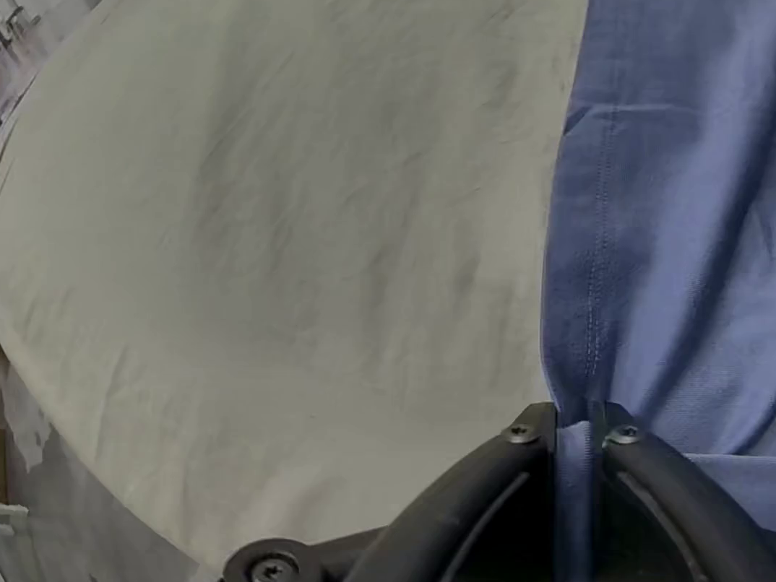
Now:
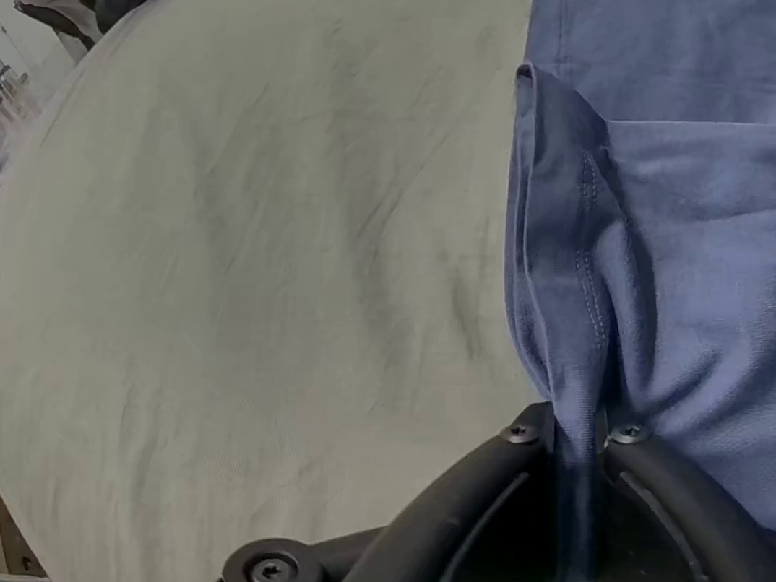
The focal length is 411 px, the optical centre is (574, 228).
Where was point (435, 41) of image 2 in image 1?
out of view
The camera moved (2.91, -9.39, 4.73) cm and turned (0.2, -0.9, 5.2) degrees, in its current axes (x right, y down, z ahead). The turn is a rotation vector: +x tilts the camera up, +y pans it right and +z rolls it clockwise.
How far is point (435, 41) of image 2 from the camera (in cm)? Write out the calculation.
In image 1: out of view, so can't triangulate
Depth by eye ≈ 20.8 cm
